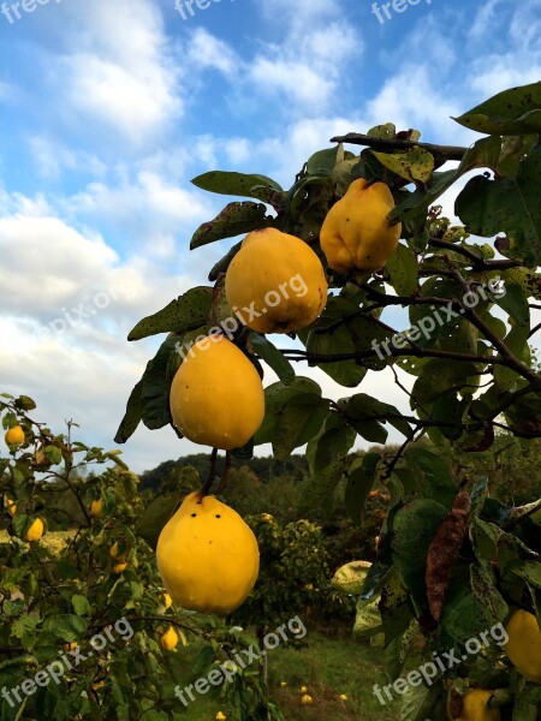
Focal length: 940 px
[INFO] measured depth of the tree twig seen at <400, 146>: 79 centimeters
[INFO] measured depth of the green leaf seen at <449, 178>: 72 centimeters
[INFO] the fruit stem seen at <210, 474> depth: 75 centimeters
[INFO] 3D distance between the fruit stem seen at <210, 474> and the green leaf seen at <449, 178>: 29 centimeters
